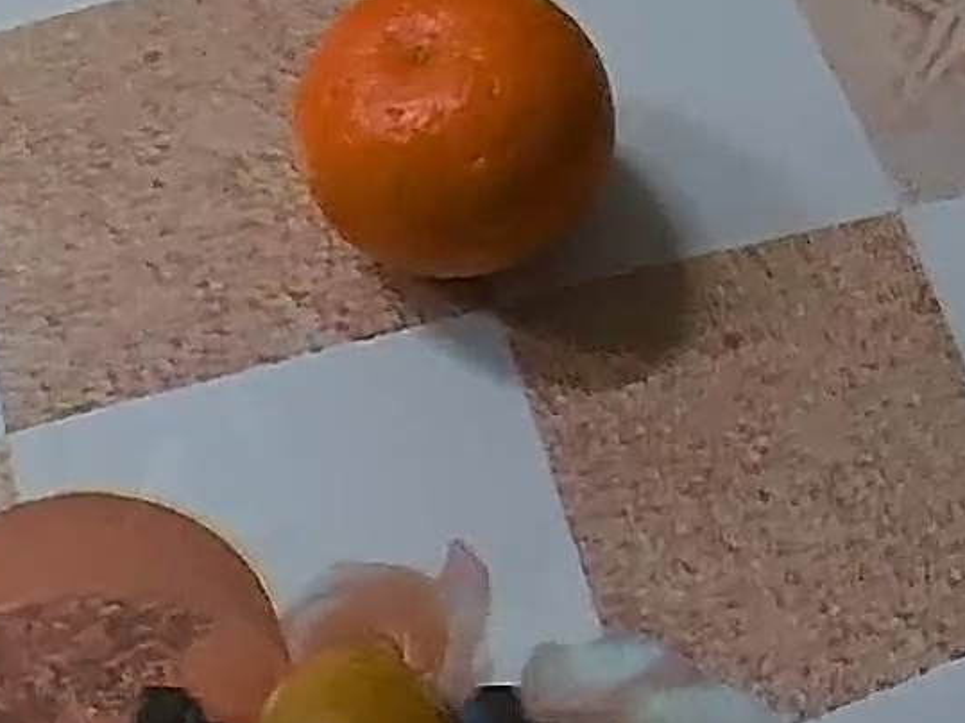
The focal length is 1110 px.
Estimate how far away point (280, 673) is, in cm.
12.9
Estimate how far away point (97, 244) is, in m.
0.144
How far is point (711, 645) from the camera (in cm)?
13.0
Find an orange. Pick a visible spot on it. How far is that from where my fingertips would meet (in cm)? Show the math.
Where the fingertips would meet: pixel (329, 722), depth ≈ 13.1 cm
Orange: pixel (455, 120), depth ≈ 11.6 cm
Ahead = object depth − fingertip depth = 11.6 − 13.1 = -1.5 cm
Right of the fingertips ≈ 1.4 cm
Down from the fingertips ≈ -6.9 cm
Distance = √(ahead² + right² + down²) = √((-1.5)² + 1.4² + (-6.9)²) = 7.2 cm
